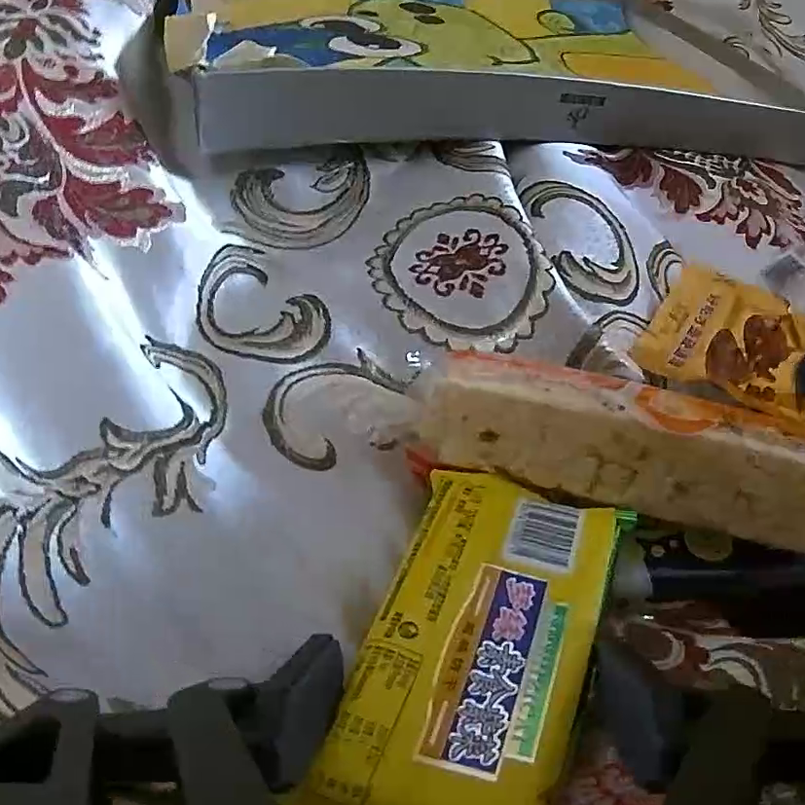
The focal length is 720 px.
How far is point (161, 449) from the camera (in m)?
0.182
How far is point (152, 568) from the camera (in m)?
0.157
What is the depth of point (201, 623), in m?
0.155
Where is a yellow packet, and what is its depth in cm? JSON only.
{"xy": [444, 748], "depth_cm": 13.9}
